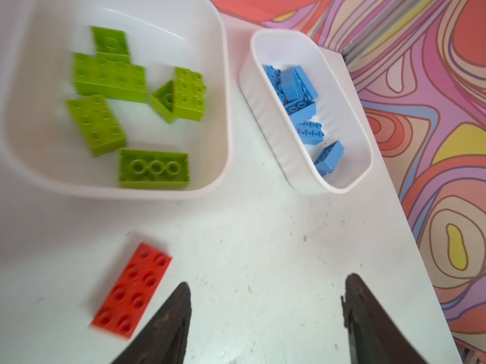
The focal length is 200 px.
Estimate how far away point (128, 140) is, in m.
0.218
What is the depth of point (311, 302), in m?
0.275
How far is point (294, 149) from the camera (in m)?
0.267
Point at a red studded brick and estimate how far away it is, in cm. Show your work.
Pixel: (132, 290)
Edges: (116, 282), (150, 300)
Span in pixels = sqrt((150 - 116)^2 + (300 - 282)^2) = 38 px
Real span: about 3.1 cm
Distance = focal length * real span / span in pixels = 200 * 3.1 / 38 = 16.3 cm
